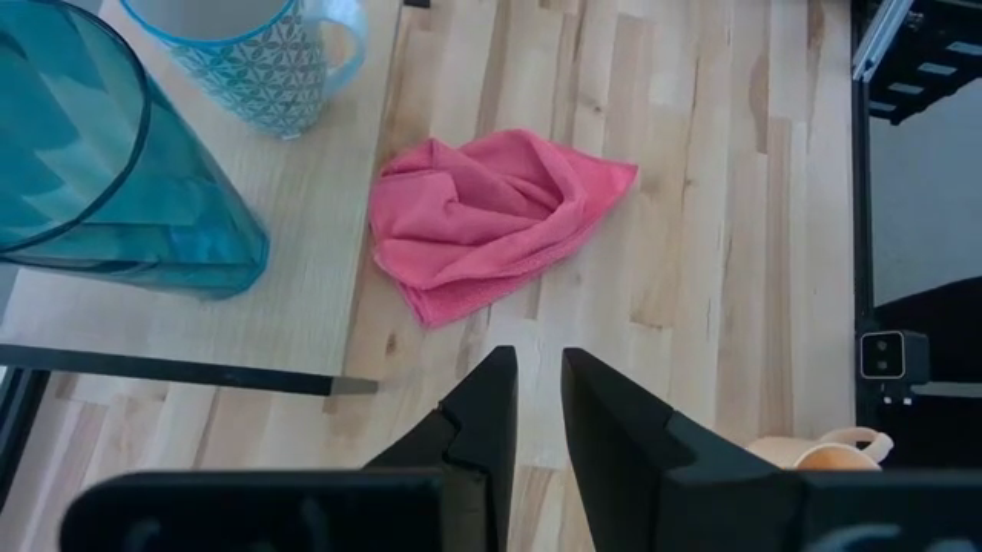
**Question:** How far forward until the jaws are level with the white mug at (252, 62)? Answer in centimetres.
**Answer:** 16.8

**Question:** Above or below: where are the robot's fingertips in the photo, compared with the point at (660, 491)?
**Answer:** above

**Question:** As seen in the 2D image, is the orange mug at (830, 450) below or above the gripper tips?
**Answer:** below

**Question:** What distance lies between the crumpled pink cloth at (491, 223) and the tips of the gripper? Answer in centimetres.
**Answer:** 34.8

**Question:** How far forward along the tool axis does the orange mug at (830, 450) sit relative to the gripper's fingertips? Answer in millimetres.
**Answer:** 216

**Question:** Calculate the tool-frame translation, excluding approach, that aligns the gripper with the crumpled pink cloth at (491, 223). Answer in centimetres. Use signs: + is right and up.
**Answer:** (-1.5, -4.9)

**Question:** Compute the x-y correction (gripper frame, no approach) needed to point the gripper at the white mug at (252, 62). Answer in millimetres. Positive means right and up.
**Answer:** (-130, 74)

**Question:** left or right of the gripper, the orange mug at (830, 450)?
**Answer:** right

